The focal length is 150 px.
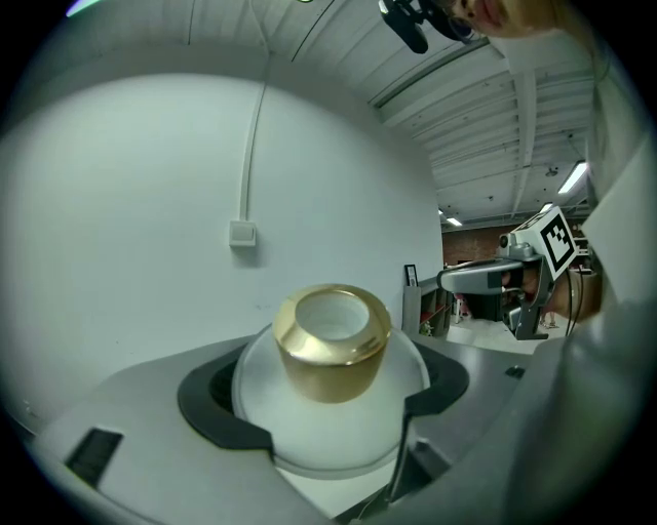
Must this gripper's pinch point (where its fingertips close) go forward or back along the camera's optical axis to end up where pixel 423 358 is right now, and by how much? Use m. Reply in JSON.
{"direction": "back", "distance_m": 0.044}

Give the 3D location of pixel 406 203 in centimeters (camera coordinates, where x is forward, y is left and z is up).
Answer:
(109.5, -60.4, 45.5)

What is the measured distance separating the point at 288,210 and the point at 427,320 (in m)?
1.172

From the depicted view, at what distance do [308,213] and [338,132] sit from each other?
56.8 cm

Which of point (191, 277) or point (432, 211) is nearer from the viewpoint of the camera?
point (191, 277)

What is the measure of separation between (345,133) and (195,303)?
3.644 feet

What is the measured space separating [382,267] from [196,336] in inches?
37.28

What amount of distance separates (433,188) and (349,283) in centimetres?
167.9

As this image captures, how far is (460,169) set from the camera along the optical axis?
1.780 meters

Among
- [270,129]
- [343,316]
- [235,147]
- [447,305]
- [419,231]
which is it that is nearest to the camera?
[343,316]

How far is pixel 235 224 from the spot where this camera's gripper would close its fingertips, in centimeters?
48.9

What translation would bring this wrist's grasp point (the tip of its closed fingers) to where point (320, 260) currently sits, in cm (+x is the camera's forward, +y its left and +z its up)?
(56.0, 4.2, 5.6)

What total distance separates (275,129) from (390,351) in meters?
0.837

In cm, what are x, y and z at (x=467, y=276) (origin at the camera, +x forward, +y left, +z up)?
(14.5, -16.3, -1.7)

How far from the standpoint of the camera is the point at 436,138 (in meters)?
1.282

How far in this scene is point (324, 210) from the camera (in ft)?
2.245

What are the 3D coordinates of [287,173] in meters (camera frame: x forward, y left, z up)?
(0.587, 0.170, 0.369)

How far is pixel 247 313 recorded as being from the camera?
0.502 m

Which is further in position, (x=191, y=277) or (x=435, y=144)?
(x=435, y=144)

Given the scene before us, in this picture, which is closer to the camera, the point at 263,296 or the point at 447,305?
the point at 263,296

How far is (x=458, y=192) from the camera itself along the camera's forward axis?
2.569 metres

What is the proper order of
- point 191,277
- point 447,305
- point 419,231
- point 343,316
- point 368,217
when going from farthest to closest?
1. point 447,305
2. point 419,231
3. point 368,217
4. point 191,277
5. point 343,316

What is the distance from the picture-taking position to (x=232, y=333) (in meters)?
0.466

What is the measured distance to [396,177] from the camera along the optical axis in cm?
104.5

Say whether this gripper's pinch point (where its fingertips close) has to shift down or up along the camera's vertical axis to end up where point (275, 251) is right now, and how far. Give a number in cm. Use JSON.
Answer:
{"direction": "up", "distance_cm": 9.1}

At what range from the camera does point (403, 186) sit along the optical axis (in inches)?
43.26

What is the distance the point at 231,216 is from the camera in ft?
1.552
